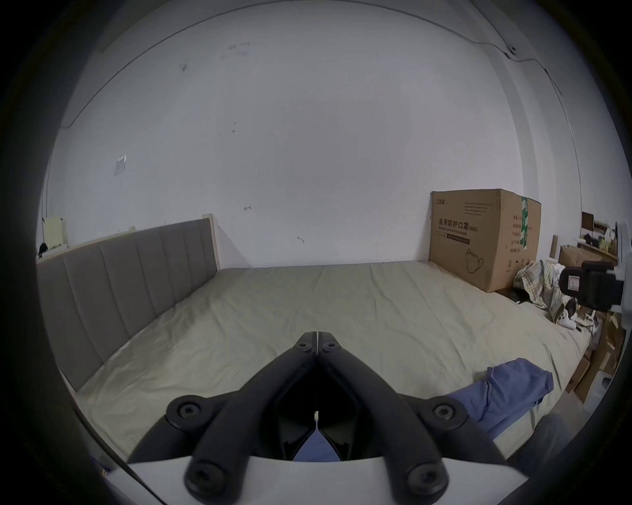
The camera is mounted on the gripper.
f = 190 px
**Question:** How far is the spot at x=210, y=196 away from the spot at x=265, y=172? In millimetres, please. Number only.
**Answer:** 411

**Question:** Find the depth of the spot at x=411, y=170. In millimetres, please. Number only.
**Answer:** 1078

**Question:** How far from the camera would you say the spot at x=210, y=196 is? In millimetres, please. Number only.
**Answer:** 1085

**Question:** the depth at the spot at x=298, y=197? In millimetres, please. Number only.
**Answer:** 1115

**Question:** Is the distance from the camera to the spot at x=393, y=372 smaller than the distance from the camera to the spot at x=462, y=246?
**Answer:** yes

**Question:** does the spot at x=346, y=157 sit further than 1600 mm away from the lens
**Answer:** no

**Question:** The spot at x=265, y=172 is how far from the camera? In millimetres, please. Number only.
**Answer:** 1069

